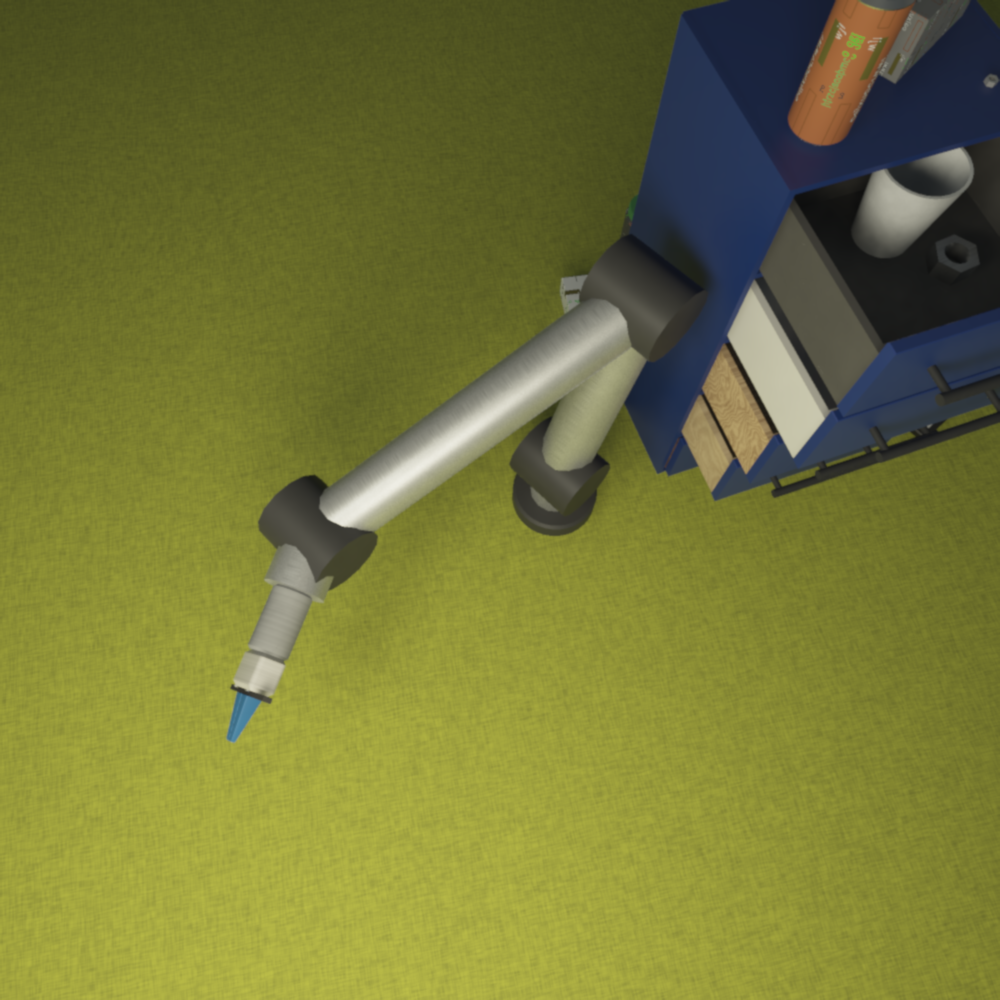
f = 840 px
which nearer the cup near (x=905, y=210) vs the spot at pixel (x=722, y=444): cup near (x=905, y=210)
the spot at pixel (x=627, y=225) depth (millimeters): 1277
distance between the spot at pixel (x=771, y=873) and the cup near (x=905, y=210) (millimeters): 771
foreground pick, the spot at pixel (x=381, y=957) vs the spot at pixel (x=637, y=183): spot at pixel (x=381, y=957)
